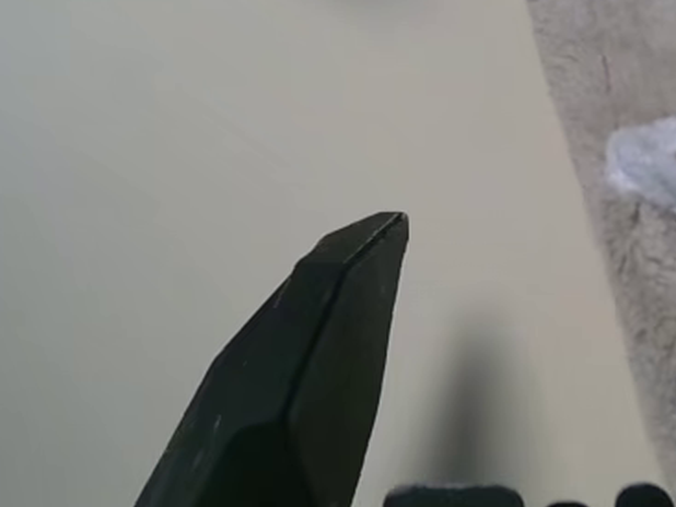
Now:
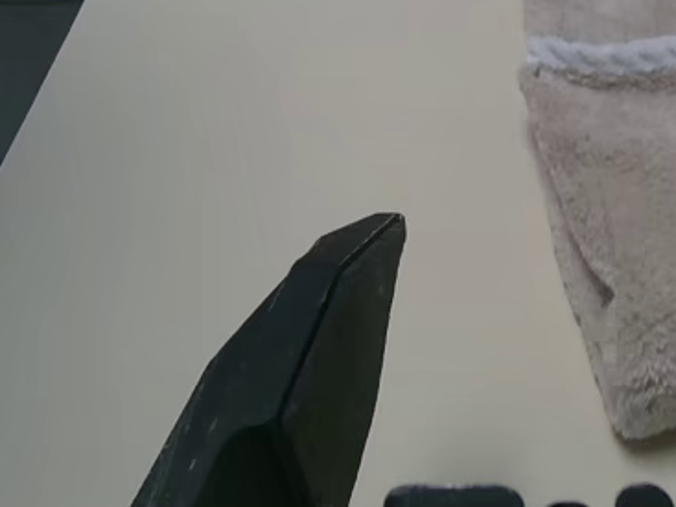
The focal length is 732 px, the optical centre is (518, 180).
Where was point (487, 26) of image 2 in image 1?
[496, 113]
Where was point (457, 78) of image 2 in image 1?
[471, 230]
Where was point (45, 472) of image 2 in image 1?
out of view
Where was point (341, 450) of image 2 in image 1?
on the gripper
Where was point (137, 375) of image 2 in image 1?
out of view
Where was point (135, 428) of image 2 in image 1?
out of view
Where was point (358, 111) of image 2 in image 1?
hidden
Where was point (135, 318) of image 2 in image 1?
out of view
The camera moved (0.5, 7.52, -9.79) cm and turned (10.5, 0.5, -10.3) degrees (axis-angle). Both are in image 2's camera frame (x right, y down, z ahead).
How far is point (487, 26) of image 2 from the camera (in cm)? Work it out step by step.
In image 1: (496, 113)
Lens distortion: small
Corrected for the turn = (496, 113) rotated by (-10.5, -0.5, 10.3) degrees = (490, 243)
Disparity in y = 243 - 26 = 217 px
Pixels from centre = 243 - 180 = 63 px
Depth = (focal length * move down - pixels from centre * move ahead) / disparity = (732 * 7.52 - 63 * (-9.79)) / 217 = (5504.64 - (-616.77)) / 217 = 6121.41 / 217 = 28.2 cm
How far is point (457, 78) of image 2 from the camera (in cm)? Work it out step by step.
In image 1: (471, 230)
Lens distortion: small
Corrected for the turn = (471, 230) rotated by (-10.5, -0.5, 10.3) degrees = (442, 357)
Disparity in y = 357 - 78 = 279 px
Pixels from centre = 357 - 180 = 177 px
Depth = (focal length * move down - pixels from centre * move ahead) / disparity = (732 * 7.52 - 177 * (-9.79)) / 279 = (5504.64 - (-1732.83)) / 279 = 7237.47 / 279 = 25.9 cm
